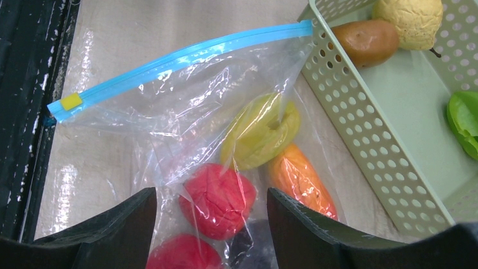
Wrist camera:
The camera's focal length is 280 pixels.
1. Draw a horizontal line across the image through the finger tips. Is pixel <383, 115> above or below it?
In the image, pixel <383, 115> is above the finger tips.
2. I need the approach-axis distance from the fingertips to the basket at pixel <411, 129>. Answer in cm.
Looking down the gripper's axis, the fingertips are behind the basket at pixel <411, 129> by 17.2 cm.
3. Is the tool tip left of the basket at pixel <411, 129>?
yes
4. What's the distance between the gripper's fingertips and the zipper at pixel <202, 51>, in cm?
The gap from the gripper tips to the zipper at pixel <202, 51> is around 11.9 cm.
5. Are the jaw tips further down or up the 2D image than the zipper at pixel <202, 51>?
The jaw tips are further down in the 2D image.
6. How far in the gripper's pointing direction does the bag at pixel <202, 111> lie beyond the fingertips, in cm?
The along-axis distance from the fingertips to the bag at pixel <202, 111> works out to 10.2 cm.
